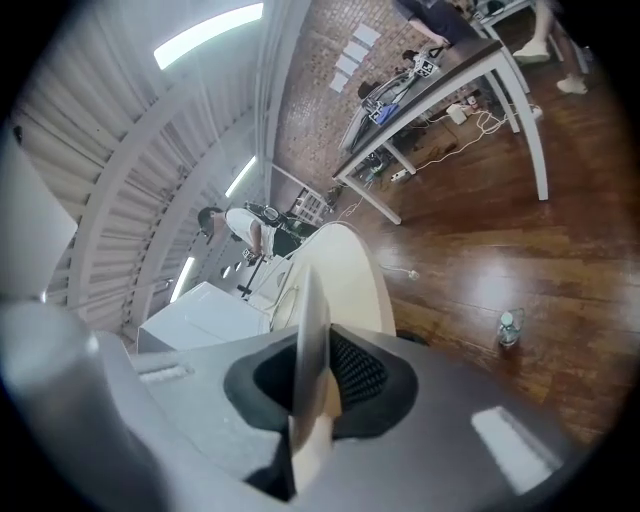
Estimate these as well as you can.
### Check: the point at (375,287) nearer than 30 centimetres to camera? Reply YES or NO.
YES

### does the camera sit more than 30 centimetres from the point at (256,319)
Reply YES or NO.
YES

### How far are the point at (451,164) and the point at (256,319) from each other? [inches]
roughly 67.0 inches

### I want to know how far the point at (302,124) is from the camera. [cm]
Depth: 265.8 centimetres.

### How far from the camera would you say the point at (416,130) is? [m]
It's about 1.627 metres away.

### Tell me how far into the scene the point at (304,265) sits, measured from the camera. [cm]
Its depth is about 47.3 centimetres.

